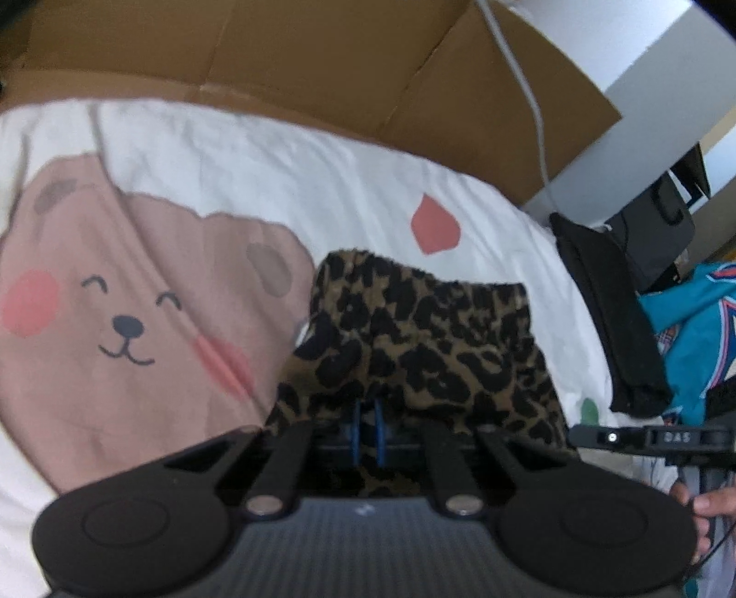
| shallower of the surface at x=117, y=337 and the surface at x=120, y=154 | the surface at x=117, y=337 |
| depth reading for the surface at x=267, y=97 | 29 centimetres |
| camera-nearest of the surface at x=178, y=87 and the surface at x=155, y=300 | the surface at x=155, y=300 |
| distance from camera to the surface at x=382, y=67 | 26 centimetres |
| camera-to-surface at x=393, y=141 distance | 34 centimetres |
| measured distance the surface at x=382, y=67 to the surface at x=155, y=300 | 29 centimetres |
